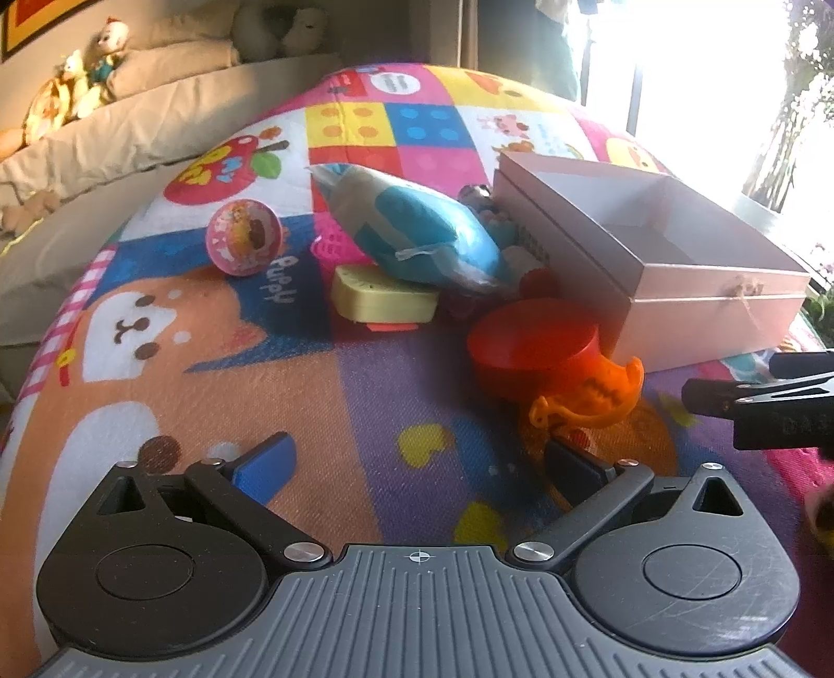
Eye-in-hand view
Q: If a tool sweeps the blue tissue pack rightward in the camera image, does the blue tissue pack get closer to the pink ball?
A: no
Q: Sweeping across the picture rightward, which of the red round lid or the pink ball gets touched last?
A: the red round lid
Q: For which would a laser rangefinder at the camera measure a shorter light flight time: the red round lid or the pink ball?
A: the red round lid
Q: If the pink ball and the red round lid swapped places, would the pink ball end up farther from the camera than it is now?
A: no
